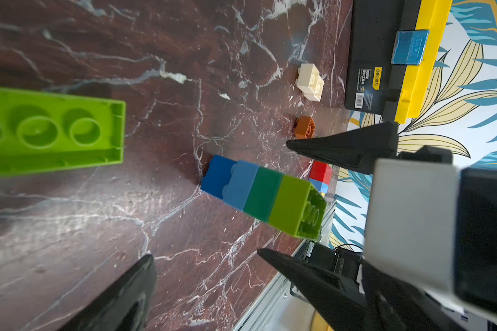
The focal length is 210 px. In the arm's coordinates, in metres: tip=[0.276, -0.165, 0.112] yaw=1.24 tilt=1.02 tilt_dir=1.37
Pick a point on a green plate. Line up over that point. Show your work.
Green plate: pixel (41, 131)
Spot straight below the gripper: (139, 195)
Offset right in the image ~ -0.037 m
Offset up in the image ~ 0.054 m
Image right, in the arm's axes = (cos(yaw), sin(yaw)) = (cos(1.24), sin(1.24)) = (0.325, 0.946)
Image up, in the arm's axes = (-sin(yaw), cos(yaw)) = (-0.946, 0.325)
Move = offset right * image right + offset up * image up = -0.037 * (0.325, 0.946) + 0.054 * (-0.946, 0.325) = (-0.063, -0.017) m
Goal = tip + move = (0.276, -0.165) + (-0.063, -0.017) = (0.213, -0.182) m
Length of the move = sqrt((-0.063)**2 + (-0.017)**2) = 0.065 m
Already lined up (within 0.02 m)? 0.065 >= 0.02, so no
